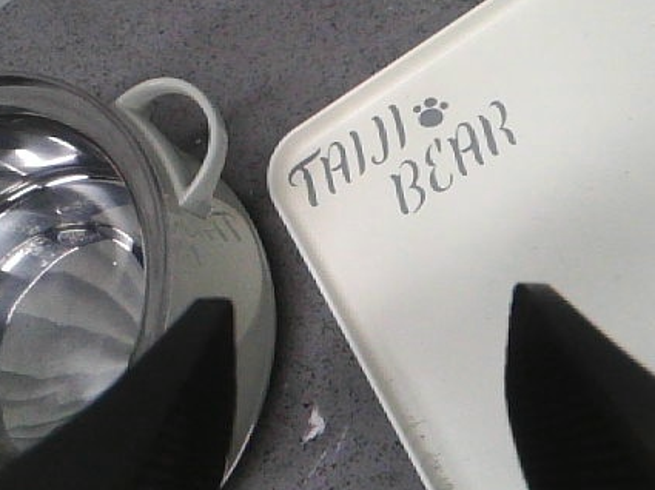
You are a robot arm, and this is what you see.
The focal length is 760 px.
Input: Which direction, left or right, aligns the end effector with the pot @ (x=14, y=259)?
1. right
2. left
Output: 2
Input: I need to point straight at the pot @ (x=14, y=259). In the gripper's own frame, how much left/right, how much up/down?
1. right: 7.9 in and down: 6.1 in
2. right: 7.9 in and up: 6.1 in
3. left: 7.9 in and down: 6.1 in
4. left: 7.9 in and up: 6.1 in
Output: 3
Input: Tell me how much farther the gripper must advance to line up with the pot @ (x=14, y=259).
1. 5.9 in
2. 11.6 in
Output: 2
